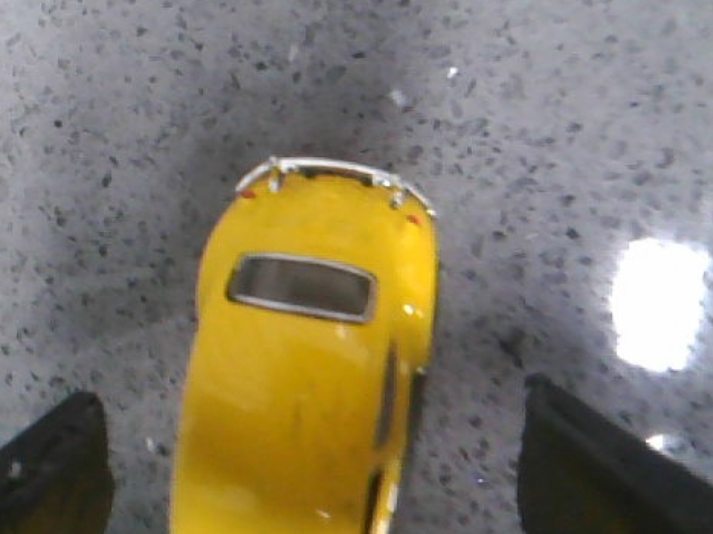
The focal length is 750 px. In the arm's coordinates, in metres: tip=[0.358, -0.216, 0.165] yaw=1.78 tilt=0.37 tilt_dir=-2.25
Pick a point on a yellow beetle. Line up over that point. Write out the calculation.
Yellow beetle: at (315, 296)
Where the gripper would land: (315, 462)
Offset right in the image ≈ -0.002 m
Offset up in the image ≈ 0.027 m
Image right, in the arm's axes = (cos(yaw), sin(yaw)) = (cos(1.78), sin(1.78)) = (-0.208, 0.978)
Image up, in the arm's axes = (-sin(yaw), cos(yaw)) = (-0.978, -0.208)
Move = offset right * image right + offset up * image up = -0.002 * (-0.208, 0.978) + 0.027 * (-0.978, -0.208) = (-0.026, -0.008) m
Target = tip + move = (0.358, -0.216) + (-0.026, -0.008) = (0.332, -0.224) m
Length of the move = sqrt((-0.026)^2 + (-0.008)^2) = 0.027 m
Lined up to begin with (within 0.02 m)? 0.027 >= 0.02, so no
